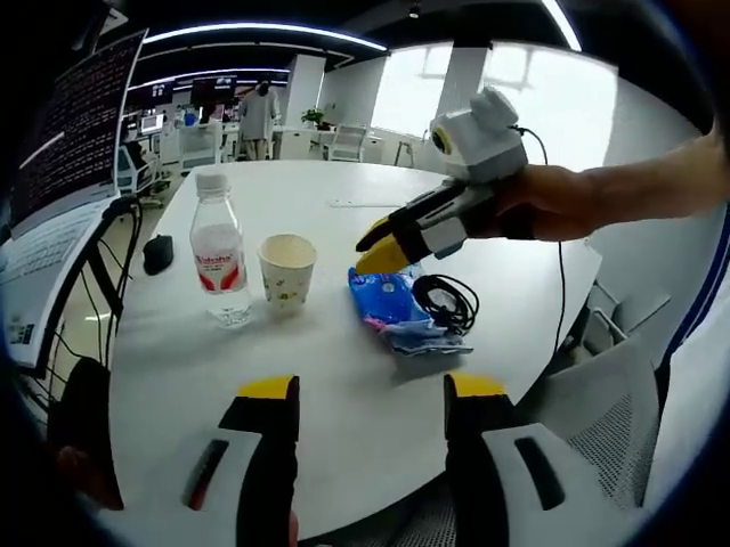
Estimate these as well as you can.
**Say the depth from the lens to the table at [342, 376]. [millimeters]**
Maybe 234 millimeters.

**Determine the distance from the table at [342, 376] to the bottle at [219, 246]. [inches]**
Somewhere around 7 inches.

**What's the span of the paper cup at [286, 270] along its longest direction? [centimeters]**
Somewhere around 10 centimeters.

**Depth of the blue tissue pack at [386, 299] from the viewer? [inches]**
Estimated at 12 inches.

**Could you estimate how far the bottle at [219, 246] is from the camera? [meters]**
Roughly 0.18 meters from the viewpoint.

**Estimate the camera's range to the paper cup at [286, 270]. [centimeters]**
24 centimeters.

